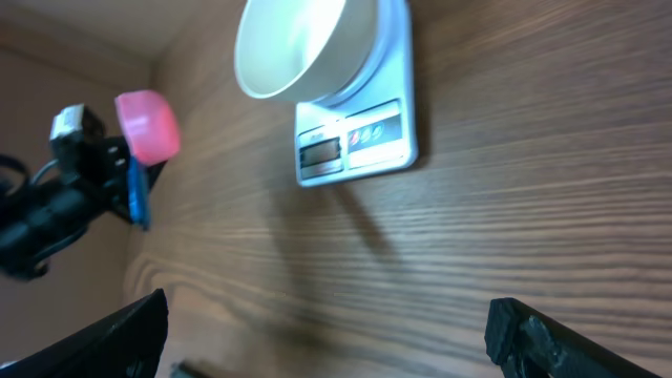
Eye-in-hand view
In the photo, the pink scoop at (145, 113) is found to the left of the gripper.
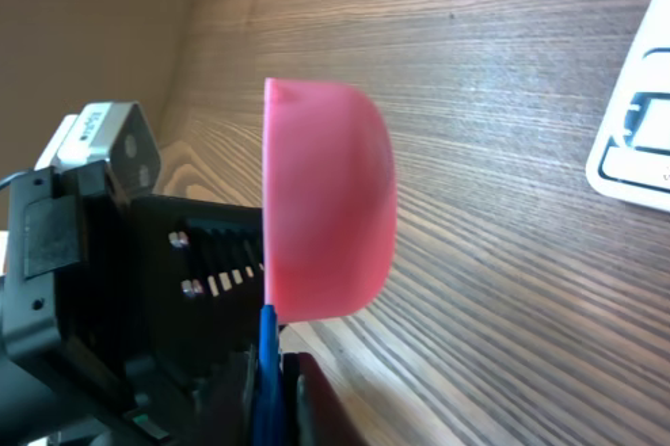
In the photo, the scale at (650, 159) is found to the right of the gripper.
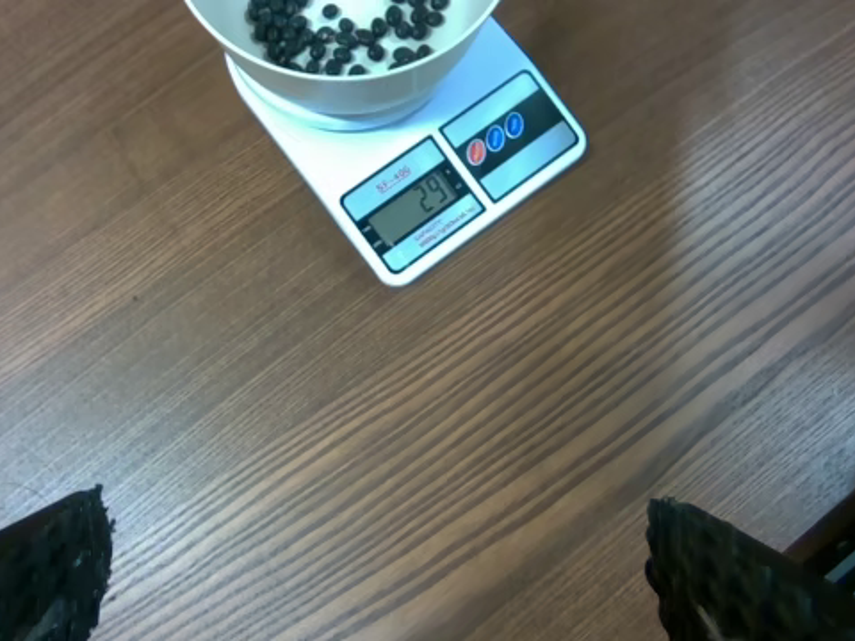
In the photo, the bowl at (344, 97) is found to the left of the gripper.
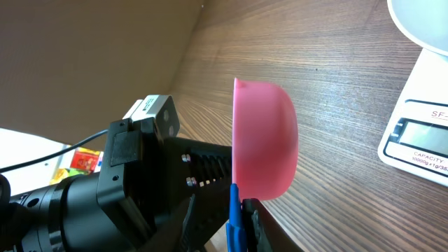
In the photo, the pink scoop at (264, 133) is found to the right of the gripper.
